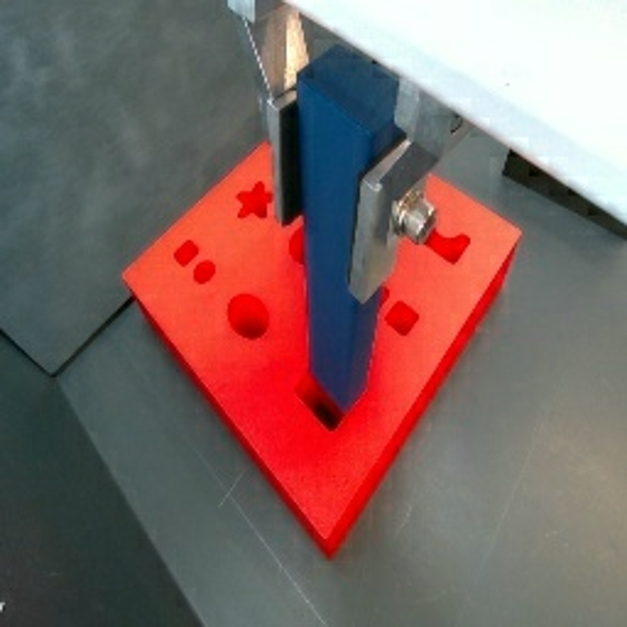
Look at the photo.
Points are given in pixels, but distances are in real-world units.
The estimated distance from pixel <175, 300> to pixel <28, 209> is 14.9 cm.
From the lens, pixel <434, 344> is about 26.0 cm away.
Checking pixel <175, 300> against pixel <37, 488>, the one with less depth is pixel <37, 488>.
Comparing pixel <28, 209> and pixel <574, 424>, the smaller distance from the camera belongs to pixel <574, 424>.
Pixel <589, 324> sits 31.1 cm from the camera.
